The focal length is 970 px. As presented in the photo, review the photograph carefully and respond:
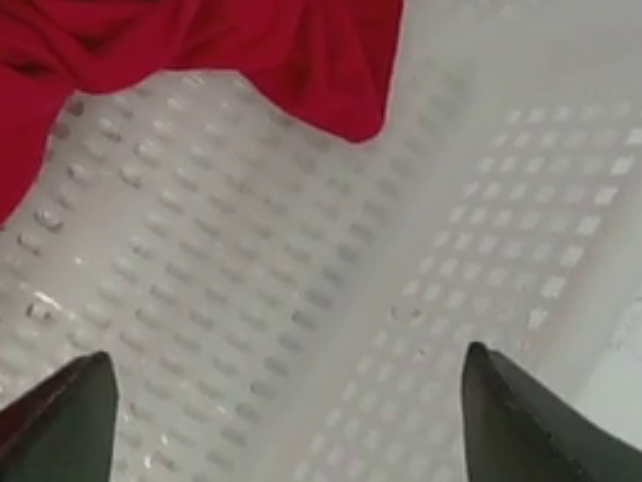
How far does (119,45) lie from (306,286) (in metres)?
0.122

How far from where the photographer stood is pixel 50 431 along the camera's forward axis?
0.110 m

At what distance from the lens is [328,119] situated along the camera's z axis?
34.1cm

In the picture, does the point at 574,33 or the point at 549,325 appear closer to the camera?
the point at 549,325

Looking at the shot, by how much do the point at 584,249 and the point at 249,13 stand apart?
130 mm

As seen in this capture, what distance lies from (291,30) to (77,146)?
84 millimetres

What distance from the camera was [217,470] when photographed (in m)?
0.337

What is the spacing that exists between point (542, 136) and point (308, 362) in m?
0.113

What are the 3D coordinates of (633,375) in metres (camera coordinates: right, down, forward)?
(0.122, 0.052, 0.378)

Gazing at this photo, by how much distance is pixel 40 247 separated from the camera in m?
0.330

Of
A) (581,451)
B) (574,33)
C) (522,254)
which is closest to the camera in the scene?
(581,451)

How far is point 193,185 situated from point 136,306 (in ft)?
0.155

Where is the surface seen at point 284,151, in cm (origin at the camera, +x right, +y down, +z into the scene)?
(-1.4, -3.3, 35.1)

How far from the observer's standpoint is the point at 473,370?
0.463 feet

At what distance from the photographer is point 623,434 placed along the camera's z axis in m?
0.376

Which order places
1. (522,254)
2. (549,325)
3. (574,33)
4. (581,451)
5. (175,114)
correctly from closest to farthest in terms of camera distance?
(581,451)
(549,325)
(522,254)
(574,33)
(175,114)

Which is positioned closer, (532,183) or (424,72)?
(532,183)

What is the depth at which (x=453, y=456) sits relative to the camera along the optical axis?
27.0 cm

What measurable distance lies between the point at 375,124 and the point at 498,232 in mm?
62

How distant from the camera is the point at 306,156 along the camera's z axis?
353 millimetres

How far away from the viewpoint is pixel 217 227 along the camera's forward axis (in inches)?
13.55

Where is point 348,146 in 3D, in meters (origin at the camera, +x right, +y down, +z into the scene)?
(0.010, -0.035, 0.357)
